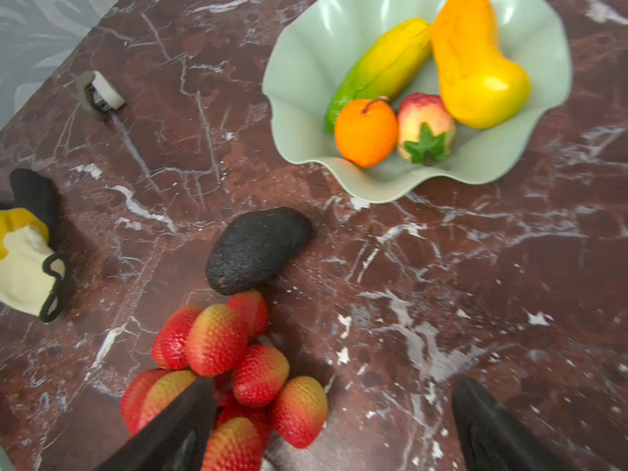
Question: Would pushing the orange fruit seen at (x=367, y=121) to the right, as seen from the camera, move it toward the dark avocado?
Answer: No.

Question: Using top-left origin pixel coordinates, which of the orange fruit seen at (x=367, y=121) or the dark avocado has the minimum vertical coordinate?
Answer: The orange fruit.

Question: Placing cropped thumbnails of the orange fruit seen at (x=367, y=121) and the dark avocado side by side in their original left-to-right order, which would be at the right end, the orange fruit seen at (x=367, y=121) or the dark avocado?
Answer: The orange fruit.

